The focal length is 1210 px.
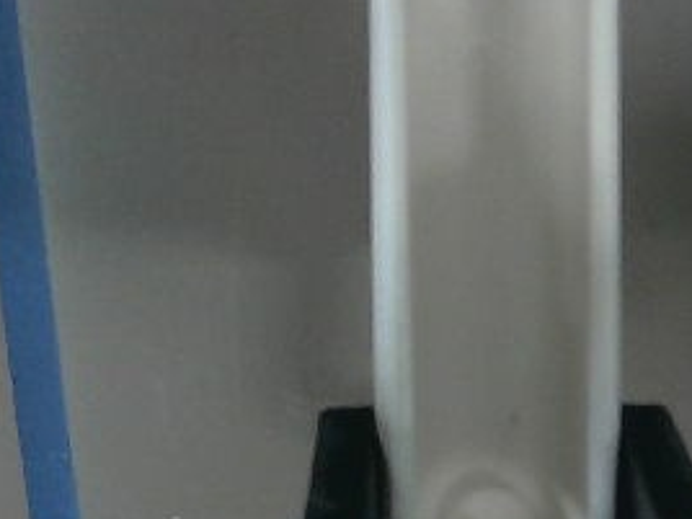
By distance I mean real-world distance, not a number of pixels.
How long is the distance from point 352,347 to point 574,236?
0.277 ft

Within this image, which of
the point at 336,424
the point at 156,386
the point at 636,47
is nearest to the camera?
the point at 336,424

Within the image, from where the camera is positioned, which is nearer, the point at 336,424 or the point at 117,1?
the point at 336,424

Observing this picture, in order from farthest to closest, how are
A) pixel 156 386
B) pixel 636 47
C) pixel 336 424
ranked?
1. pixel 156 386
2. pixel 636 47
3. pixel 336 424

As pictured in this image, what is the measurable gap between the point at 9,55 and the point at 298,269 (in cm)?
6.4

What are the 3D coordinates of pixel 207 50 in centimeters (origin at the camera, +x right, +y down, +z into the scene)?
(-2.4, -3.7, 21.3)

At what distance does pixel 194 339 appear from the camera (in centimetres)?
22.9

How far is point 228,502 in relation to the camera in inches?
9.40

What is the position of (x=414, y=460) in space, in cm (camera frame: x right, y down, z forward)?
(0.9, 2.5, 15.1)

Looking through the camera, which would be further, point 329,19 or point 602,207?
point 329,19

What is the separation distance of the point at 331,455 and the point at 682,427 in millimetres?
110

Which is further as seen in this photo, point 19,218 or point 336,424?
point 19,218

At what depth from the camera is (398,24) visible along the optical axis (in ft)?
0.49

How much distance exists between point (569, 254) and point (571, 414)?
2.0 centimetres

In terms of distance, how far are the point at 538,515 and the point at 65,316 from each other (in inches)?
4.31

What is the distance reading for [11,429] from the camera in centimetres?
23.7

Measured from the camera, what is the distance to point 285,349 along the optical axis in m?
0.23

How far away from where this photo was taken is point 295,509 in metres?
0.24

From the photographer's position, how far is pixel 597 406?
14.8cm

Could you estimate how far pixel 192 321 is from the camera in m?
0.23

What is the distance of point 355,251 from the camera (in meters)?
0.22

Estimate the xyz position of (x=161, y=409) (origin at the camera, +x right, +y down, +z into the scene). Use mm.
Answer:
(-35, 28, 234)
